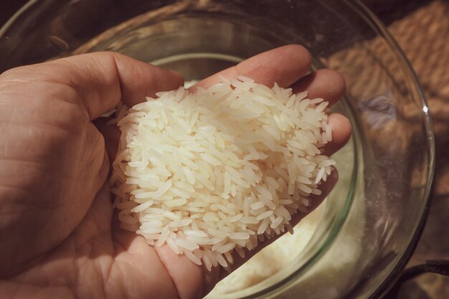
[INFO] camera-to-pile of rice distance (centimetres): 24.8
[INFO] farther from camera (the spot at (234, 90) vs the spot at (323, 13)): spot at (323, 13)
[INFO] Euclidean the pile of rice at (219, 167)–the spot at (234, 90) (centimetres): 3.7
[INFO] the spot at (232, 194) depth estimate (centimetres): 24.5
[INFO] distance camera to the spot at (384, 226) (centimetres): 28.6
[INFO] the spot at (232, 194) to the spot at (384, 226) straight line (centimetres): 7.9
